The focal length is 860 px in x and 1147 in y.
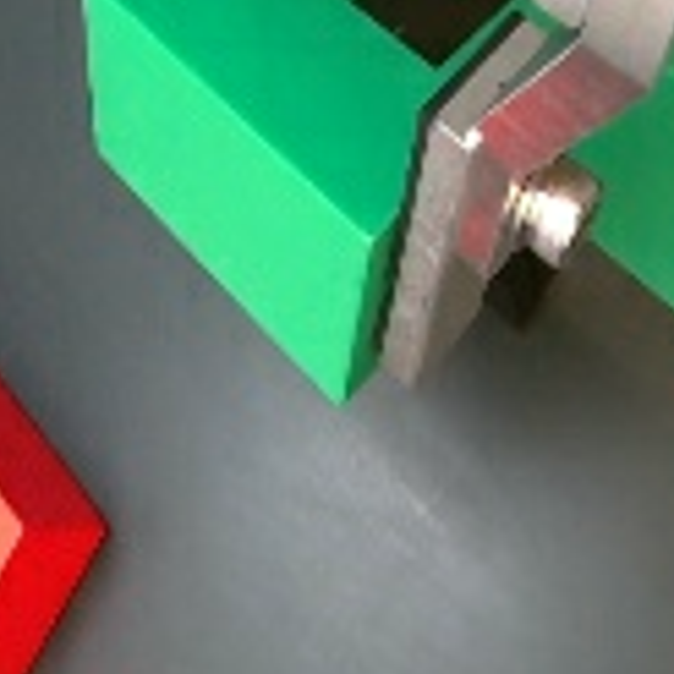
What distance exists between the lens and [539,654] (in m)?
0.249

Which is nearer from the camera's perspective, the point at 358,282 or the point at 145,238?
the point at 358,282

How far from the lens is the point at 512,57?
0.119m

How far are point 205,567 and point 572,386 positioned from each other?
0.119m

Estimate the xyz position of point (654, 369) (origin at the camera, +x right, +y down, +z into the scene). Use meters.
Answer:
(0.086, 0.007, 0.251)

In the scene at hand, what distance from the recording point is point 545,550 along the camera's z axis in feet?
0.826

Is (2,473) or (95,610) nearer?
(2,473)

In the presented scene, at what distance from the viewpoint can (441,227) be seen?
4.75 inches

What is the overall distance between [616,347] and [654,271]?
8.7 cm

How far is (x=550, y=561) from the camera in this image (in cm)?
25.1

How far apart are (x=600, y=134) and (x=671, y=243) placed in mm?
20

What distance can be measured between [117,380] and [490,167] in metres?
0.201

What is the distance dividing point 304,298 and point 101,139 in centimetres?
5.6

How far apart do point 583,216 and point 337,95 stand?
0.044 metres

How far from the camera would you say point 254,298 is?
0.502 ft

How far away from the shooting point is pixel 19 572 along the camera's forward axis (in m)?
0.242

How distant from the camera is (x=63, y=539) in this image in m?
0.255

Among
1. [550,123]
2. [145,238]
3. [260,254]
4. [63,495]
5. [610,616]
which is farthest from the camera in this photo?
[145,238]

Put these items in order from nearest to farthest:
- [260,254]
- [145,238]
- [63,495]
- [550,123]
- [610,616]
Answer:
[550,123], [260,254], [610,616], [63,495], [145,238]

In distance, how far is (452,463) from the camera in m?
0.261

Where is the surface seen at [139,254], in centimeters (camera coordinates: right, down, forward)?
(-6.9, -2.1, 29.3)

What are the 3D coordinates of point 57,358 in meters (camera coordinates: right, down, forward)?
(-0.100, 0.006, 0.297)
